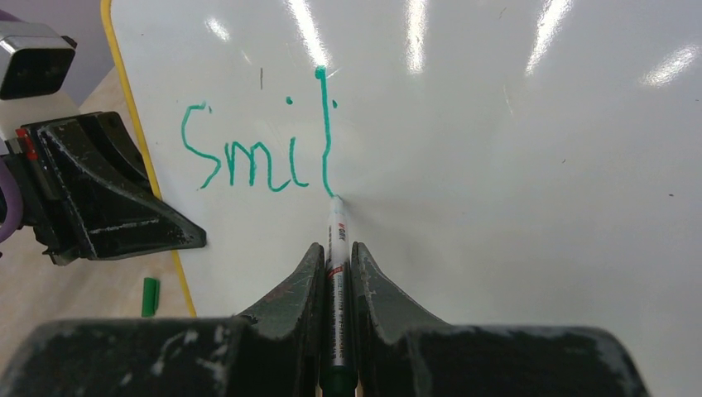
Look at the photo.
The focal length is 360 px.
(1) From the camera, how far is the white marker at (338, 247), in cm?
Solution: 14.2
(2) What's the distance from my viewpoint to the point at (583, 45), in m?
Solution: 0.144
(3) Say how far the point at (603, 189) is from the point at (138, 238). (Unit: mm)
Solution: 293
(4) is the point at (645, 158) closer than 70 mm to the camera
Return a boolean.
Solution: False
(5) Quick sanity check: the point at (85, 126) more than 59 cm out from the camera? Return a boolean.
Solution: False
